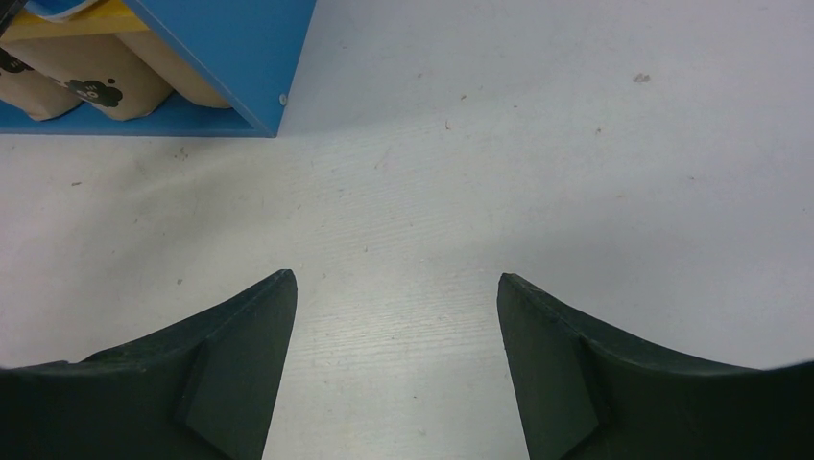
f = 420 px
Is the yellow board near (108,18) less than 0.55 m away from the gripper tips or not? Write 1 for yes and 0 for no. 1
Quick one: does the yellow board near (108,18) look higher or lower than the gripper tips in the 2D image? higher
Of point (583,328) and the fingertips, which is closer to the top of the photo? the fingertips
